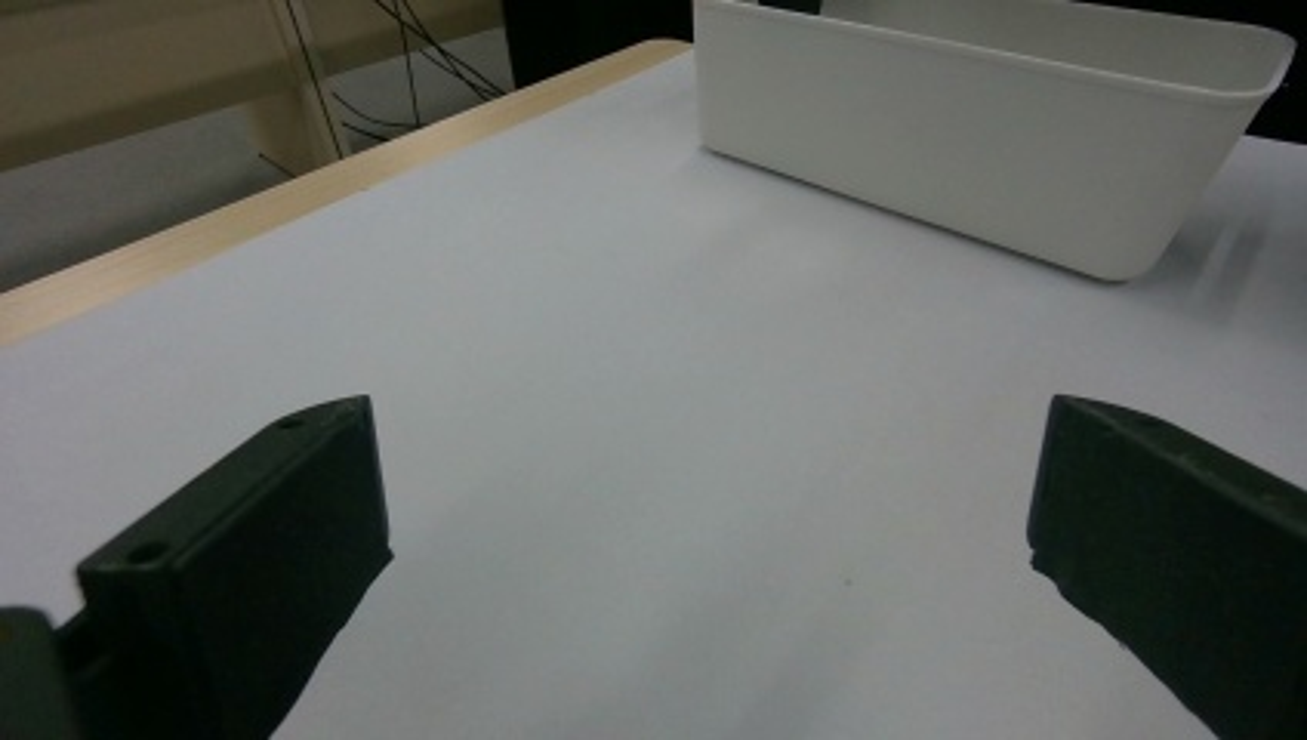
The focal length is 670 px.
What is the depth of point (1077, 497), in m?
0.086
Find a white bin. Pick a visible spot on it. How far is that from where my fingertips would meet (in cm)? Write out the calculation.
Where the fingertips would meet: at (714, 408), depth ≈ 11.2 cm
White bin: at (1031, 121), depth ≈ 30.0 cm
Ahead = object depth - fingertip depth = 30.0 - 11.2 = 18.8 cm
Right of the fingertips ≈ 16.2 cm
Down from the fingertips ≈ -11.9 cm
Straight-line distance = √(ahead² + right² + down²) = √(18.8² + 16.2² + (-11.9)²) = 27.5 cm
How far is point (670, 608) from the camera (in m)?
0.205
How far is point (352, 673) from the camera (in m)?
0.190
